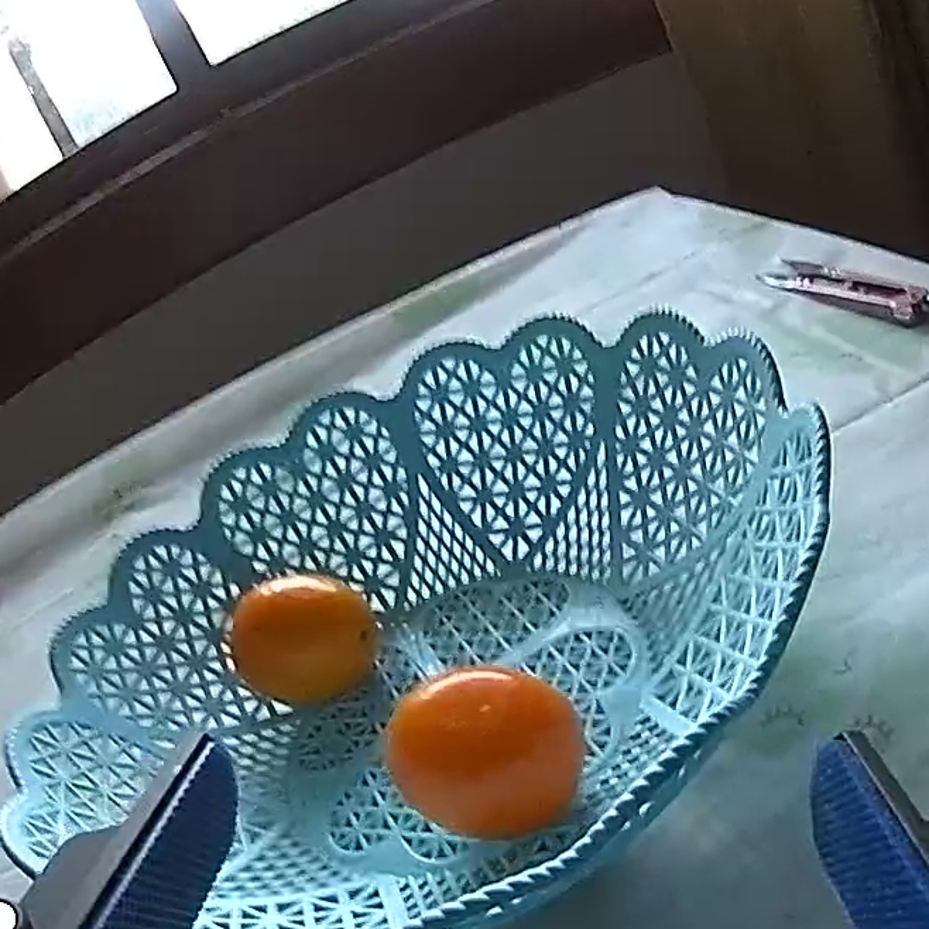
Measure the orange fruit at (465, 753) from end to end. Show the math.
True size ~ 4.2 cm
Edges: (386, 753), (583, 753)
Size in pixels = 583 - 386 = 197 px
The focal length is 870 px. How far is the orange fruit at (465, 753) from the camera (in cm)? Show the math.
Depth = focal length * true size / size in pixels = 870 * 4.2 / 197 = 18.5 cm
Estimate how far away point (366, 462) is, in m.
0.289
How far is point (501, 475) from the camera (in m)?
0.276
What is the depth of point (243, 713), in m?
0.246
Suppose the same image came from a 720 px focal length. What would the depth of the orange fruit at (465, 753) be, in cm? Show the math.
Depth = focal length * true size / size in pixels = 720 * 4.2 / 197 = 15.4 cm
